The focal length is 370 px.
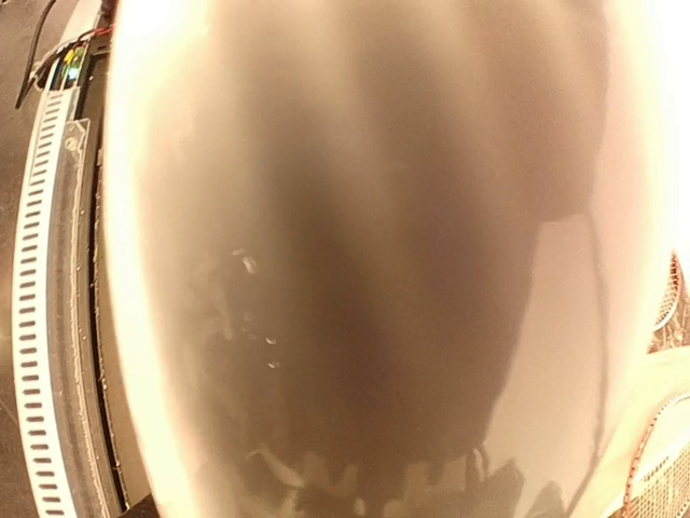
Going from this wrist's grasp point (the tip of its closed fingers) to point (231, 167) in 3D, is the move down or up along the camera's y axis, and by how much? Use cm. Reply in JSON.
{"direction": "up", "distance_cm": 7.7}

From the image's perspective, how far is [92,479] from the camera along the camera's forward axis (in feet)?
0.654

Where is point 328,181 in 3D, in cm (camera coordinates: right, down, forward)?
(-0.2, -2.1, 9.6)

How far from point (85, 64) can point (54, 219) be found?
19.8 cm

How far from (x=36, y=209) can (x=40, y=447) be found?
201mm

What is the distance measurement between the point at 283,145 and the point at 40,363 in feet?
0.891

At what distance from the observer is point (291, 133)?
9.6 cm

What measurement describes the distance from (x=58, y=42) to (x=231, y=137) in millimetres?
450

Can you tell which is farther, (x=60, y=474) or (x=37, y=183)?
(x=37, y=183)

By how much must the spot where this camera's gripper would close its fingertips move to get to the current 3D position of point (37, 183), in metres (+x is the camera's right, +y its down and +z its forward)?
(-0.275, -0.122, 0.165)

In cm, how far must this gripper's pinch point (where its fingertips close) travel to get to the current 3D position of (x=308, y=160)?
7.9

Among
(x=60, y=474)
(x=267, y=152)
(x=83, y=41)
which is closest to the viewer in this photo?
(x=267, y=152)

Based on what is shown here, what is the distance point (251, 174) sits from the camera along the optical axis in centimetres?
9.6

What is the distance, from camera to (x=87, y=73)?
0.307m

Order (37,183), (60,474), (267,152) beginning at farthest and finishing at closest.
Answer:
(37,183) → (60,474) → (267,152)

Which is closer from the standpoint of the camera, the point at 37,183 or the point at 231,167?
the point at 231,167

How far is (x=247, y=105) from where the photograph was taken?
96 millimetres

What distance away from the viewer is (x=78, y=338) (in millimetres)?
232

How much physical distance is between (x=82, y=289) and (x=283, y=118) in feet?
0.804

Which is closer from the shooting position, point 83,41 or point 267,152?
point 267,152

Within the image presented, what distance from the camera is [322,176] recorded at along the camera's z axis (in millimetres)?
96

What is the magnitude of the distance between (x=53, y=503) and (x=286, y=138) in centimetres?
31.2

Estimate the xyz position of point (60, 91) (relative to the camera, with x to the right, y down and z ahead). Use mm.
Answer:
(-295, -181, 293)

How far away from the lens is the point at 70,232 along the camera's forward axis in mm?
254

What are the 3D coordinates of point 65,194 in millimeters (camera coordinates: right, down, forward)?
(-237, -57, 262)

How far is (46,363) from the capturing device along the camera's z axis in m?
0.219
